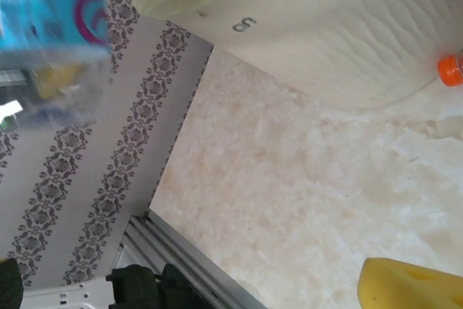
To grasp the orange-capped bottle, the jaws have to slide right.
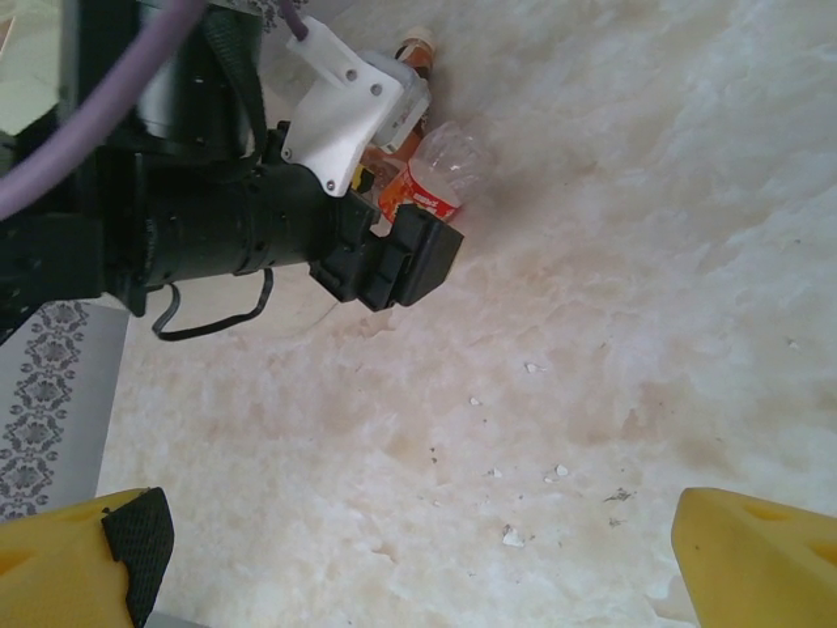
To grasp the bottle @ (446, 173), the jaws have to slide right.
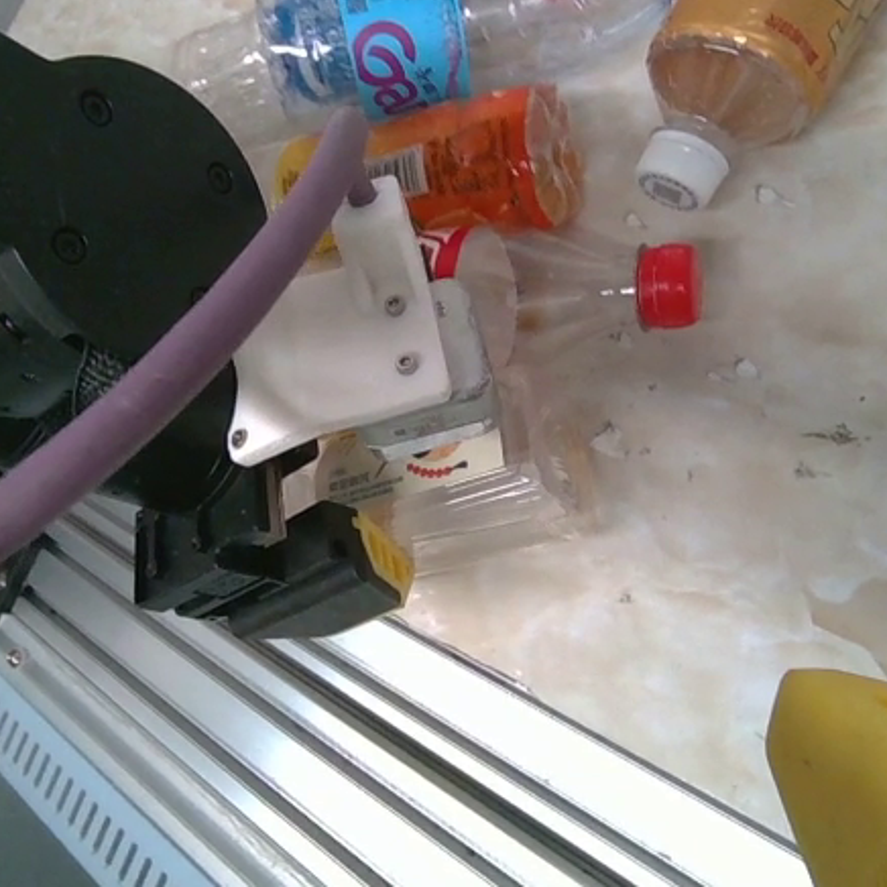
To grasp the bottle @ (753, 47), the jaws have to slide right.
